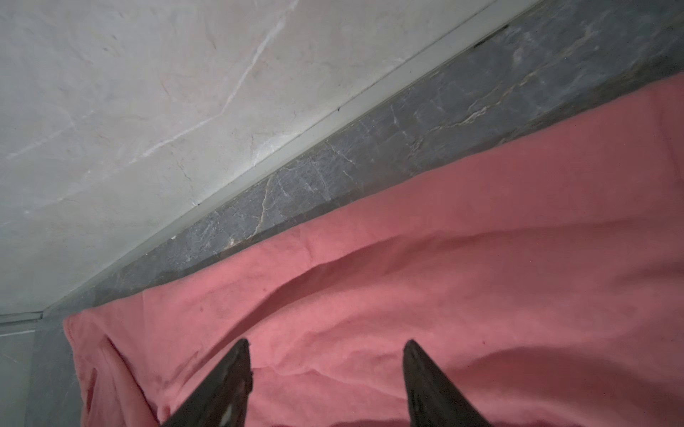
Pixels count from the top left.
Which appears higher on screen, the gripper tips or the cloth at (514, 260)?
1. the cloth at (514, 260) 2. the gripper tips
1
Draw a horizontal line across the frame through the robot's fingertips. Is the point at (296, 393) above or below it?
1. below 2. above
1
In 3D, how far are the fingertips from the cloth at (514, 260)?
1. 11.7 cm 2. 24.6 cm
1
